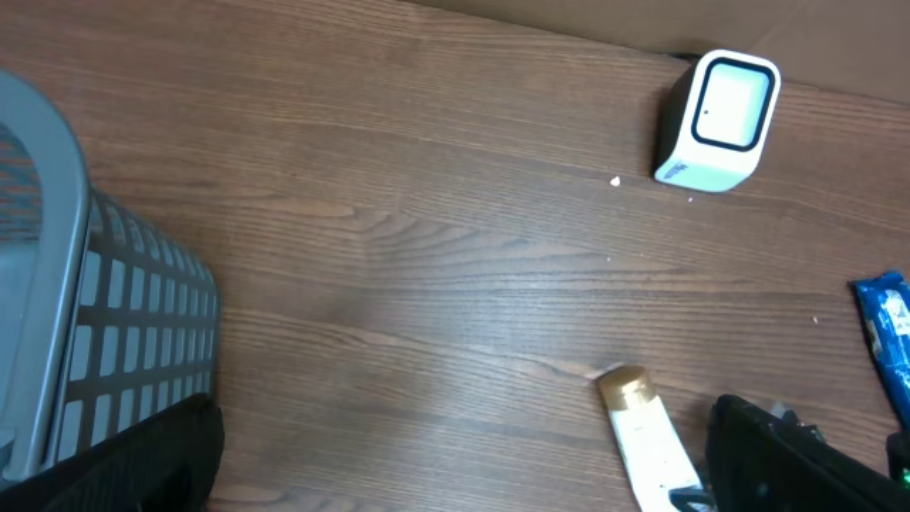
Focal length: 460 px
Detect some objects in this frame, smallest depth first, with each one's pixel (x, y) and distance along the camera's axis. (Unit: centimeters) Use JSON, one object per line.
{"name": "gray plastic basket", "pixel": [107, 323], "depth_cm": 24.1}
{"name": "white tube", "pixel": [656, 461], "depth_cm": 43.1}

